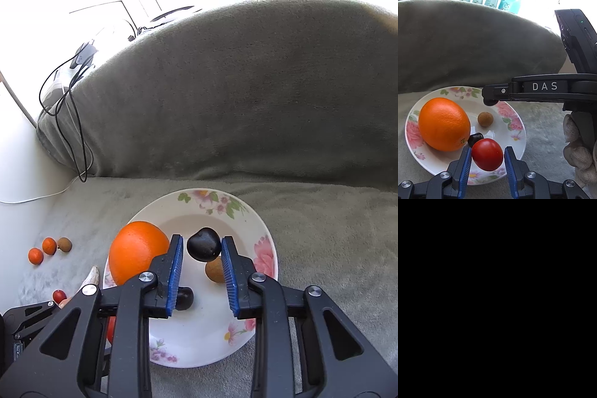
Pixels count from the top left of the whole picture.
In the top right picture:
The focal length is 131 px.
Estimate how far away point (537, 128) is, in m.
0.261
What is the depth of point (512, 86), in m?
0.116
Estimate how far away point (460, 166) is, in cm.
8.9
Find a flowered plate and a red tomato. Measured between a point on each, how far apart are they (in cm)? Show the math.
Flowered plate: pixel (512, 128), depth ~ 21.2 cm
Red tomato: pixel (487, 155), depth ~ 11.5 cm
Difference across the image ~ 4.2 cm
Depth difference = 21.2 - 11.5 = 9.7 cm
Distance = sqrt(difference across the image**2 + depth difference**2) = sqrt(4.2**2 + 9.7**2) = 10.6 cm
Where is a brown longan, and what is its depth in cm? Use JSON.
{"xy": [485, 119], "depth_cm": 21.3}
